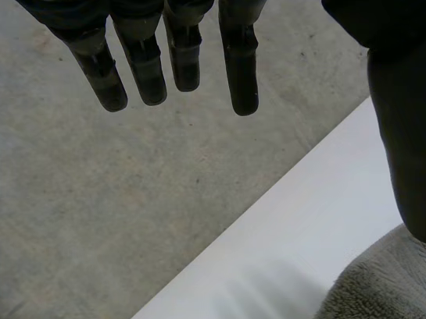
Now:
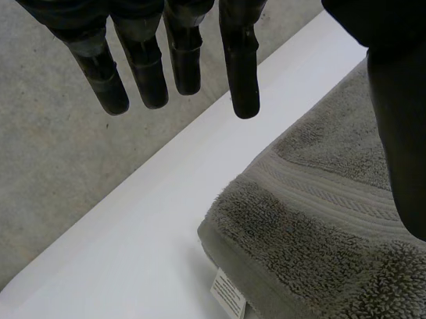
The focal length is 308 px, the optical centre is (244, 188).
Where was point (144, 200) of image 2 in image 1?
[247, 270]
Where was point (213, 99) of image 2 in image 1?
[308, 148]
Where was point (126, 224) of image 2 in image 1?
[227, 301]
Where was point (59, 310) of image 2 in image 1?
out of view
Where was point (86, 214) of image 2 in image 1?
[172, 280]
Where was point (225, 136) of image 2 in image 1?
[341, 189]
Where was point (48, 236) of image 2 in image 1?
[131, 305]
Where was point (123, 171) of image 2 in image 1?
[212, 231]
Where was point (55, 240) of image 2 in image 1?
[139, 310]
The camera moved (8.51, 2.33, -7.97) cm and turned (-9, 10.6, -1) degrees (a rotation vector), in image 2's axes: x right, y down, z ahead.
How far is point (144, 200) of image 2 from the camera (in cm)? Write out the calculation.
Same point in image 1: (247, 270)
Lens distortion: small
Corrected for the turn = (247, 270) rotated by (9, -10.6, 1) degrees = (189, 220)
Disparity in x = 189 - 144 = 45 px
Pixels from centre = 189 - 244 = -55 px
Depth = (focal length * move right - pixels from centre * move ahead) / disparity = (308 * 8.51 - (-55) * (-7.97)) / 45 = (2621.08 - 438.35) / 45 = 2182.73 / 45 = 48.5 cm
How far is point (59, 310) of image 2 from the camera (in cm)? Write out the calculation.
Same point in image 1: out of view, so can't triangulate
Depth ≈ 37.7 cm
